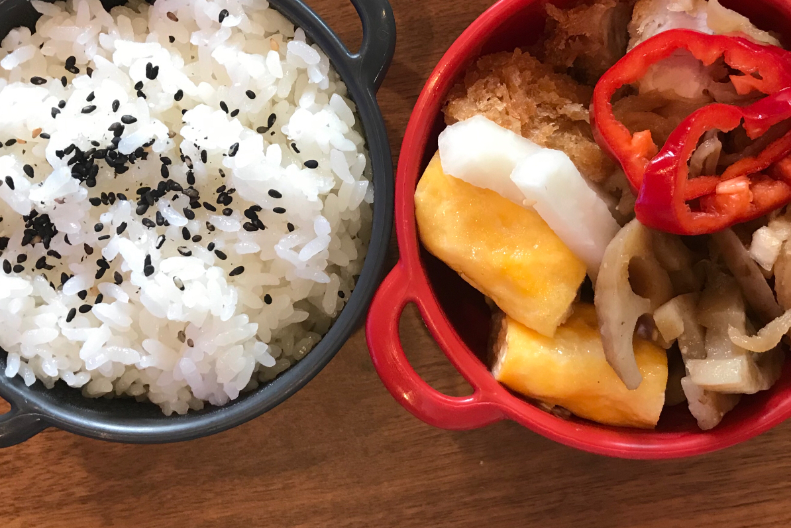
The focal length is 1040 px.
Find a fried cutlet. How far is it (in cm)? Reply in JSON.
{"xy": [531, 107], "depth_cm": 24.8}
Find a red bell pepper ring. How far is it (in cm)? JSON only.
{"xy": [751, 172], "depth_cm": 23.4}
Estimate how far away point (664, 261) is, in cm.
23.8
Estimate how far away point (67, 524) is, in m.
0.30
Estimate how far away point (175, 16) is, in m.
0.27
